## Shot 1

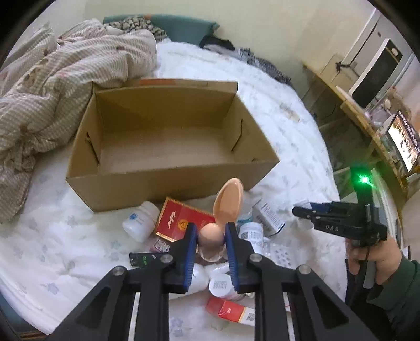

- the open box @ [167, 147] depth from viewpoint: 310 mm
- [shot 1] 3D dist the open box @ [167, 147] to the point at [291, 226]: 300 mm
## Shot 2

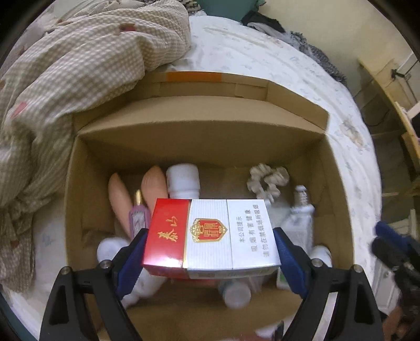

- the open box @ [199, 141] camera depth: 171 mm
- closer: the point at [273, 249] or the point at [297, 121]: The point at [273, 249]
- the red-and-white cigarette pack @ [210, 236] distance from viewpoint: 97 mm
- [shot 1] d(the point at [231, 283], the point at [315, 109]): 1336 mm
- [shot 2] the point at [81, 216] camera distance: 109 mm
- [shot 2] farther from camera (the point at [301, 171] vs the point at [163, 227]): The point at [301, 171]
